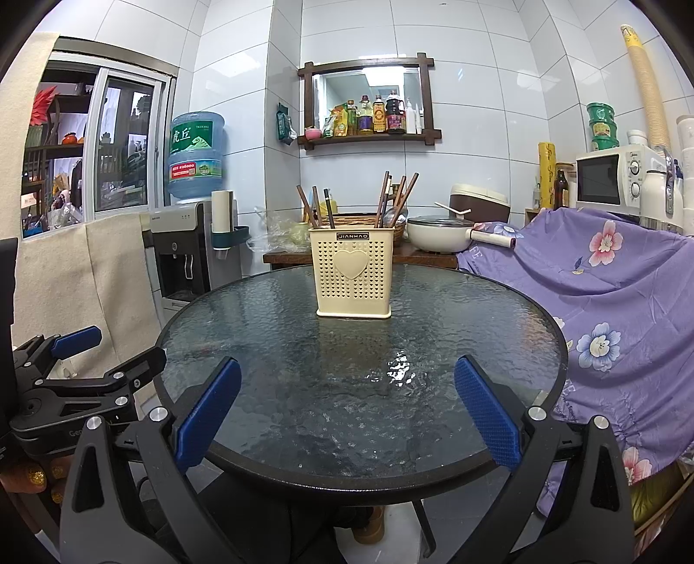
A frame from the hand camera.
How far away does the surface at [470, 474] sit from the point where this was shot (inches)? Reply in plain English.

Depth: 6.3 in.

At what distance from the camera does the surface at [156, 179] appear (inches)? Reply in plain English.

Around 39.2 in.

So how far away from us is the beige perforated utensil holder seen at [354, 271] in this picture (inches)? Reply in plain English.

17.6 in, roughly.

